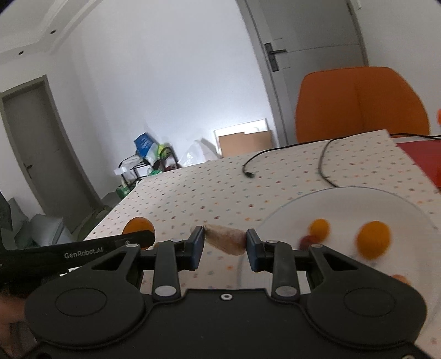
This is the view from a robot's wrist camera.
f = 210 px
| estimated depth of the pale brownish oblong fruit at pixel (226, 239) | 13 cm |
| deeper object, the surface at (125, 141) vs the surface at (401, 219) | The surface at (125, 141) |
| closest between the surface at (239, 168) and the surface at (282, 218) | The surface at (282, 218) |
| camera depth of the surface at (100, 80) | 176 cm |
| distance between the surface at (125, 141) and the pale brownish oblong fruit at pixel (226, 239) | 232 cm |
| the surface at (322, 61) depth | 124 cm |
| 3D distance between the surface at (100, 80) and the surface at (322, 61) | 219 cm |
